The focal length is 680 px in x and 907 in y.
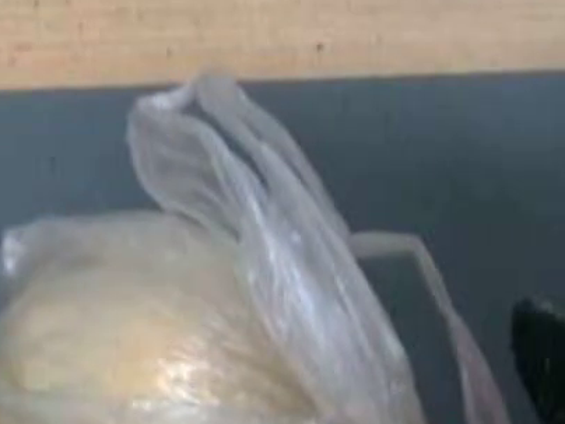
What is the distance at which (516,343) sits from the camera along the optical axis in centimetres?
12.9

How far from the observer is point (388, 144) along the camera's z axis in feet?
0.759

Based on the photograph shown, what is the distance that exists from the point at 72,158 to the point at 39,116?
0.022m

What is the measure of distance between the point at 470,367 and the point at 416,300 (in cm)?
2.2

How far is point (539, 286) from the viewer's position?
0.642 ft

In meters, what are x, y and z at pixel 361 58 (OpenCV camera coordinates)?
(0.028, -0.043, 0.267)

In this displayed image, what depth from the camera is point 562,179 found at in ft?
0.750

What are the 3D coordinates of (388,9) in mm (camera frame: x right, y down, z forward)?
(41, -61, 293)

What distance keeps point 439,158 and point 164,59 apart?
0.101 m

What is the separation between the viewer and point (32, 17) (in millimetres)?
264

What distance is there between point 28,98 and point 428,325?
0.143 metres

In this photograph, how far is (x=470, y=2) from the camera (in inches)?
11.91

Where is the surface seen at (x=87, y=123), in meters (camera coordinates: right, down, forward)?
(-0.066, -0.022, 0.222)

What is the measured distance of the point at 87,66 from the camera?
24.6cm

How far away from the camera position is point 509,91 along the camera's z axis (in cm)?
25.9

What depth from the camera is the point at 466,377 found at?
167 mm
